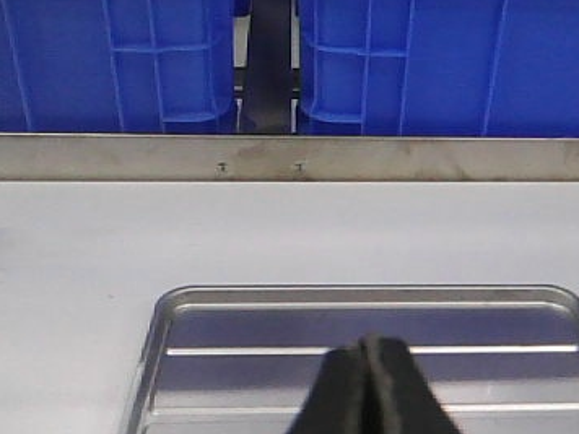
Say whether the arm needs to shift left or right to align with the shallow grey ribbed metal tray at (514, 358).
right
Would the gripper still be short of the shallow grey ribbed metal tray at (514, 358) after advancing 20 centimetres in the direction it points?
yes
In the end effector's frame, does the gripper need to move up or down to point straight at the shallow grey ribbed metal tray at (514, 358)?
down
